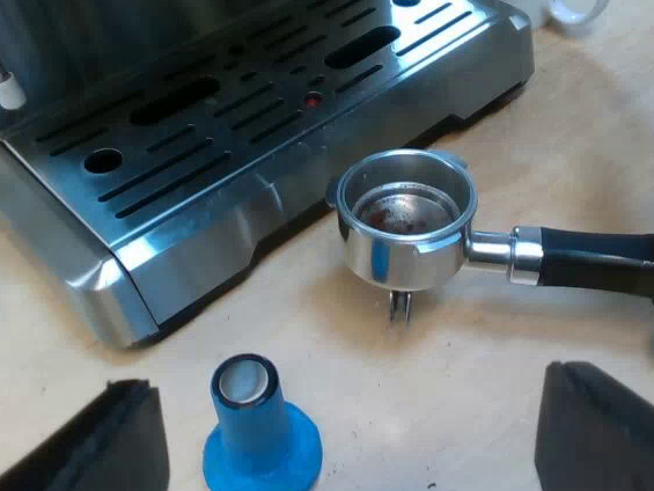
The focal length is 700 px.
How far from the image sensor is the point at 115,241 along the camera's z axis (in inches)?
12.65

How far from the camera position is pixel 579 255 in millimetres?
297

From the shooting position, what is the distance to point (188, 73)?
411 millimetres

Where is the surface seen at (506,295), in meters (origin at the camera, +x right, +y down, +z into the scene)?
(0.093, 0.026, 0.364)

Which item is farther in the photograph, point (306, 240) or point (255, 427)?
point (306, 240)

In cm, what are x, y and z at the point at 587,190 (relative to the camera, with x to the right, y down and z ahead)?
(15.3, -3.2, 41.4)

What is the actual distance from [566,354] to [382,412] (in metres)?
0.095

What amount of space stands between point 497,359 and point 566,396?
238mm

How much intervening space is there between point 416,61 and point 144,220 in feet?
0.605

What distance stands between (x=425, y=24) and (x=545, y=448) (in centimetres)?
36.1

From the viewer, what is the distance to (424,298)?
0.365 meters

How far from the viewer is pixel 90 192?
0.344 meters

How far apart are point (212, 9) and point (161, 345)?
8.21 inches

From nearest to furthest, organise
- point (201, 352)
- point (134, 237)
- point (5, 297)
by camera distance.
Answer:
point (134, 237), point (201, 352), point (5, 297)

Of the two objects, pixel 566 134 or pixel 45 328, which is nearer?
pixel 45 328

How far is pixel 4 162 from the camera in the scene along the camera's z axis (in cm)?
36.5

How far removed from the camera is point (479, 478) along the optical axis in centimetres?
29.8

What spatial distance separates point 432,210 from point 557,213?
4.28 inches

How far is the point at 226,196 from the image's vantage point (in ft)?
1.130

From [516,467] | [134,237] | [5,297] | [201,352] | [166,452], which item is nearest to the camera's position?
[166,452]

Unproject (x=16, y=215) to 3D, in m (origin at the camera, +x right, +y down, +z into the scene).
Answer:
(-0.150, -0.014, 0.343)

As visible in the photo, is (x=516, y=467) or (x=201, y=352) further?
(x=201, y=352)

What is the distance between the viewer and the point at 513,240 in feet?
1.004
